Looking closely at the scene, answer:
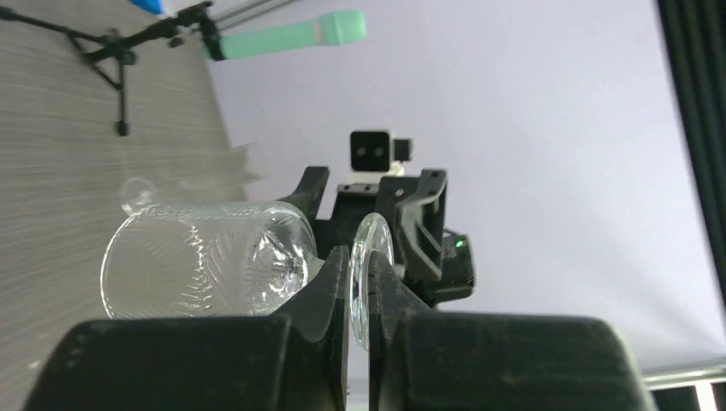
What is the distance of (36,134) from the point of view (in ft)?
1.441

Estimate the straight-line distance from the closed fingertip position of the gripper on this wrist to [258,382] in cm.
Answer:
11.6

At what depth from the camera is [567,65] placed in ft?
2.449

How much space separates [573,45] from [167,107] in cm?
80.2

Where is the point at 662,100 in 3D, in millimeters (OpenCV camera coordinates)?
(593, -210, 725)

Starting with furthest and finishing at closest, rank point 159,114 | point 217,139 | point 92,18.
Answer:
point 217,139
point 159,114
point 92,18

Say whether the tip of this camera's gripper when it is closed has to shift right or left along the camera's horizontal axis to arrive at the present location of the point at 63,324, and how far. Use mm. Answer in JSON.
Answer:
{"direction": "left", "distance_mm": 335}

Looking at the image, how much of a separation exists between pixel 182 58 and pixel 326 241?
0.675 meters

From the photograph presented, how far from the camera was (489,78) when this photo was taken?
0.776 m

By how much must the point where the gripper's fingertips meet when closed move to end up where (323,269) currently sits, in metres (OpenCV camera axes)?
(-0.009, 0.001, -0.038)

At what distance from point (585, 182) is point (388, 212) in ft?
2.108

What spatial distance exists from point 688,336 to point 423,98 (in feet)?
2.480

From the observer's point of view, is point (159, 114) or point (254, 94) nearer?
point (159, 114)

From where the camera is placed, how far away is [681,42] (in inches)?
85.66

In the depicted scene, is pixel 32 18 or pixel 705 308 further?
pixel 705 308

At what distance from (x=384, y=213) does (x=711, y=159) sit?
9.223ft

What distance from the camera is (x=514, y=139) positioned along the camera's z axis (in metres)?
0.784

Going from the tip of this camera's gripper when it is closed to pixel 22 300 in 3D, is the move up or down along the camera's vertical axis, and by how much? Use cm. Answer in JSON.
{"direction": "down", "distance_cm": 8.0}

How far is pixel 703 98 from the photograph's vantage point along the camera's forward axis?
216.7 centimetres

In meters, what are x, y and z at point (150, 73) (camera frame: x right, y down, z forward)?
(-0.382, -0.239, 0.658)

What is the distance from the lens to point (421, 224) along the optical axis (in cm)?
26.2

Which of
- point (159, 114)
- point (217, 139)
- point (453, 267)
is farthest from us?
point (217, 139)

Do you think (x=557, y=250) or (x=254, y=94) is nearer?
(x=557, y=250)

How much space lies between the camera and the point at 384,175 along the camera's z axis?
363mm

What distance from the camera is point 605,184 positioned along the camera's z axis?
763mm

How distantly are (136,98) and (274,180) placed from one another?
1.132 feet

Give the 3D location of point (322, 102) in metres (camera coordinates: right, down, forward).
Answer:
(-0.093, -0.238, 0.846)
